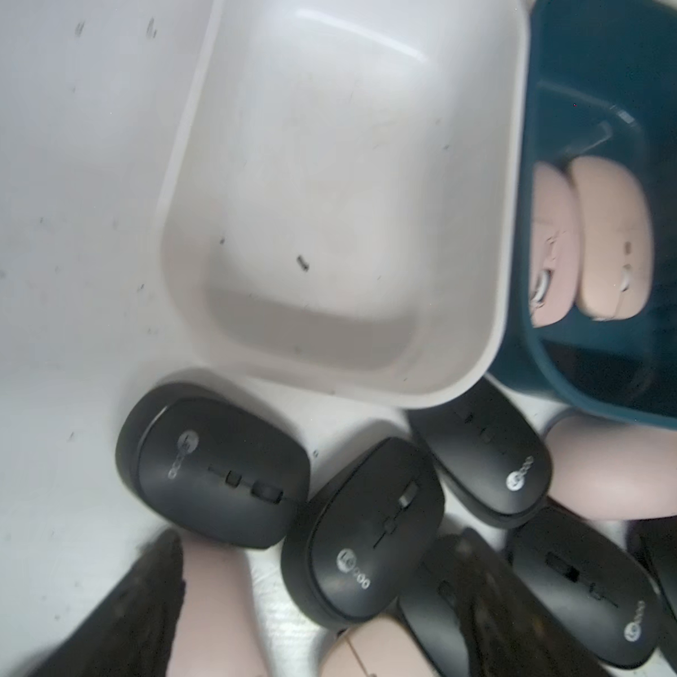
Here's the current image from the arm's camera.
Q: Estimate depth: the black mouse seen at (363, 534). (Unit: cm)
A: 18.7 centimeters
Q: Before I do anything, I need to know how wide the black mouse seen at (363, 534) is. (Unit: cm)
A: 6.1 centimeters
